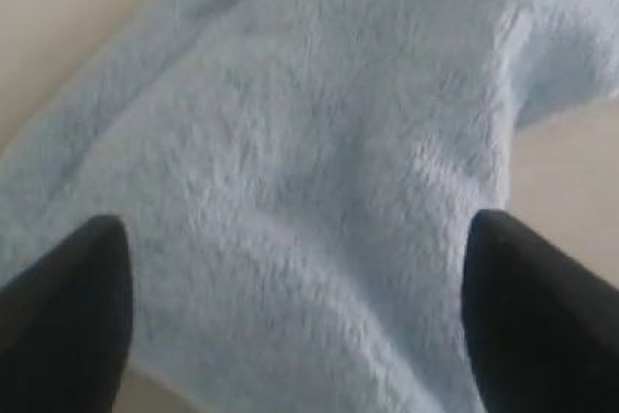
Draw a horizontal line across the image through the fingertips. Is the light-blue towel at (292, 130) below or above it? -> above
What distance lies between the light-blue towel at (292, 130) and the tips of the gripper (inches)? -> roughly 3.5 in
